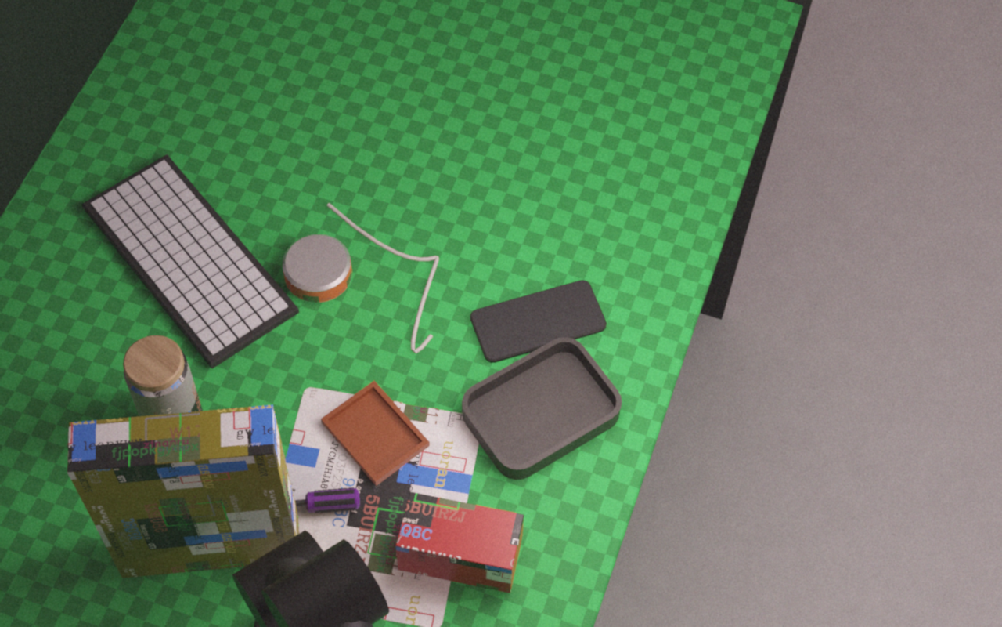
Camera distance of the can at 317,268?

1.93 m

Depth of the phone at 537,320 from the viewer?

1.93 m

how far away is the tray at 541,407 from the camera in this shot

1.87 m

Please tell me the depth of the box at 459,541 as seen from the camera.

1.71 m

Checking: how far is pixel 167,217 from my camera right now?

1.99 m

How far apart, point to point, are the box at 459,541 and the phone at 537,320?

0.34 m

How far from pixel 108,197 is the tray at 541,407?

0.63 m

